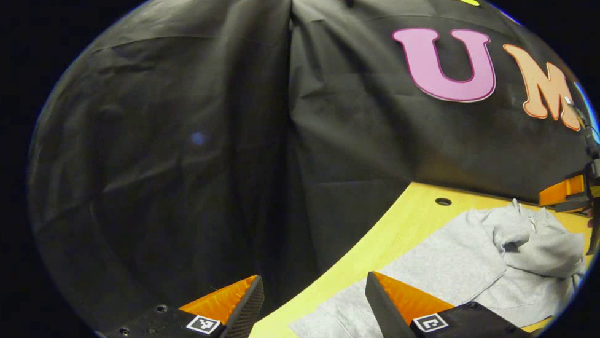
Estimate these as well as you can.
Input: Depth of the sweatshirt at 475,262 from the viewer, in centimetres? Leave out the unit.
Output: 20
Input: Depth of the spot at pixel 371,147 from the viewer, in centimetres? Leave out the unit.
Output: 64
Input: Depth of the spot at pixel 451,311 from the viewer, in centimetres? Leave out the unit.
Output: 5
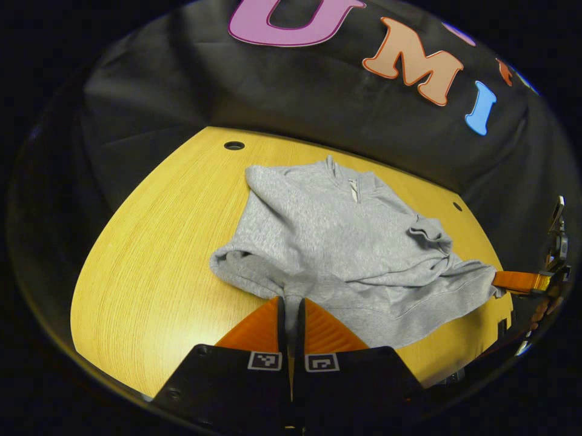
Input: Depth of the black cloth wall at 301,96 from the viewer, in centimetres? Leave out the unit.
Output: 39
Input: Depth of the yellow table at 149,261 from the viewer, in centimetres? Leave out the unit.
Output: 20
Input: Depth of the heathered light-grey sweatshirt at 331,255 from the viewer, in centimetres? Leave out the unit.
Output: 25
